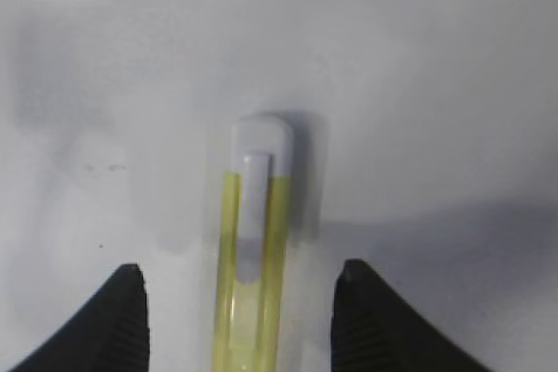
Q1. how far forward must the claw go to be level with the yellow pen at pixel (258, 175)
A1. ~1.6 cm.

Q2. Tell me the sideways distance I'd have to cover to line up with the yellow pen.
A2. Right by 0.6 cm.

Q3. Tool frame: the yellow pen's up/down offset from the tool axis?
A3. Up by 1.6 cm.

